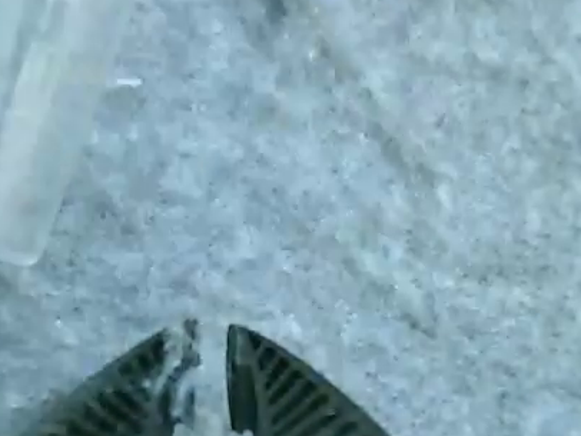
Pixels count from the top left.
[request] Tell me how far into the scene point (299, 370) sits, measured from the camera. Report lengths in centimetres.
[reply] roughly 10.9 cm
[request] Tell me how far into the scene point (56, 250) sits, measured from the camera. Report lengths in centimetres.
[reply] roughly 12.6 cm
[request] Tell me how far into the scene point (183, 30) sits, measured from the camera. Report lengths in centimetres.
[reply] roughly 13.5 cm
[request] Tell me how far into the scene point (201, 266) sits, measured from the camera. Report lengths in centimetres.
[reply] roughly 13.1 cm
